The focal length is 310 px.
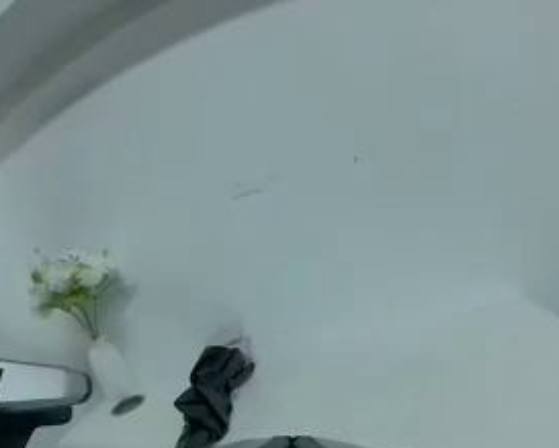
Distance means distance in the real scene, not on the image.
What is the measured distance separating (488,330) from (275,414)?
311 mm

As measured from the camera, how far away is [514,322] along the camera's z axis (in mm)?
352

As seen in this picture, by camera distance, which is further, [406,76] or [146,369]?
[146,369]

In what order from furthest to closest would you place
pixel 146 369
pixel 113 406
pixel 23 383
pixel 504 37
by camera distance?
1. pixel 146 369
2. pixel 113 406
3. pixel 504 37
4. pixel 23 383

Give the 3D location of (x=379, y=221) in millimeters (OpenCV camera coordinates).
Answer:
(148, -6, 449)

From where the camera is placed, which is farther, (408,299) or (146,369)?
(146,369)

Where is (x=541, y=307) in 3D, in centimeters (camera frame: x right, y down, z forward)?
(39.0, 10.7, 36.1)

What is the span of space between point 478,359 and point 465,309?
0.445 ft

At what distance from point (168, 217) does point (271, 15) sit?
14.44 inches

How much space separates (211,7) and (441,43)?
0.366 m

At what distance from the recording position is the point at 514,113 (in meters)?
0.403

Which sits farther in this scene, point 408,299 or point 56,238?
point 56,238

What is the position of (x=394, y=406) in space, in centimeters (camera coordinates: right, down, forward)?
(12.3, 19.0, 27.7)

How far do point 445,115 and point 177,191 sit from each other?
432 mm

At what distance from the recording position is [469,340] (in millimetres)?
349

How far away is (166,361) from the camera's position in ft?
1.725

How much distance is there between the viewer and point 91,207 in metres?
0.542

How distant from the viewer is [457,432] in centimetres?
20.8

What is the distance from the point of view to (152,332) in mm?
529

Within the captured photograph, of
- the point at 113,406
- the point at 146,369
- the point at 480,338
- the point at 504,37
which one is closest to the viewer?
the point at 480,338

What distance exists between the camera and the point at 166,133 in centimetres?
50.7

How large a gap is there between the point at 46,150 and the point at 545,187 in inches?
35.45

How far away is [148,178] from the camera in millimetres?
517
